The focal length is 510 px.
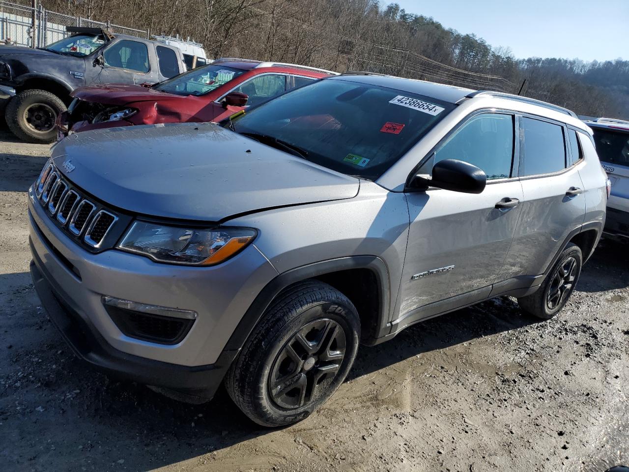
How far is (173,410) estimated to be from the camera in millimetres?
2727

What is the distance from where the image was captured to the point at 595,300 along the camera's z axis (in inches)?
220

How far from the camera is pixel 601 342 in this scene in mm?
4566

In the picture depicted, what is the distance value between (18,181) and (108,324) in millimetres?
4947

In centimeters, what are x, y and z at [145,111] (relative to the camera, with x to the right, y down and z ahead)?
(-200, -147, 609)

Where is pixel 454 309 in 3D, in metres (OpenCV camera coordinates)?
(0.94, 0.50, 3.47)

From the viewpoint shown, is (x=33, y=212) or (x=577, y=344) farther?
(x=577, y=344)

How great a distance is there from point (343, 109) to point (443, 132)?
72 centimetres

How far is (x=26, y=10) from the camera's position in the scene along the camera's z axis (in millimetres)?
18125

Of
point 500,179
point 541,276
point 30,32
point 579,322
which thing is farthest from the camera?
point 30,32

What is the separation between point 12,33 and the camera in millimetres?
19328

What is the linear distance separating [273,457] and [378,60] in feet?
152

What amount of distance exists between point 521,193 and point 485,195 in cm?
45

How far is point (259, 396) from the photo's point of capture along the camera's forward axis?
2443 mm

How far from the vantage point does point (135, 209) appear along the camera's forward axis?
2.15 meters

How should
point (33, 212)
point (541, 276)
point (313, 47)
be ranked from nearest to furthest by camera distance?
point (33, 212) < point (541, 276) < point (313, 47)

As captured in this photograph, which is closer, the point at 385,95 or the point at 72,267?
the point at 72,267

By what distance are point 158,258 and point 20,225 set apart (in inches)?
136

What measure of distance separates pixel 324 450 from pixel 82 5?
27.1 meters

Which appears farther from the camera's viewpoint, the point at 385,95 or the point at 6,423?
the point at 385,95

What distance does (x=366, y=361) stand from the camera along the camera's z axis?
11.6 feet

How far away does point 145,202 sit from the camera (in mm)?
2162

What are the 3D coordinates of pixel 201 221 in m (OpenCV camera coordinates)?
(-0.47, -0.06, 2.15)
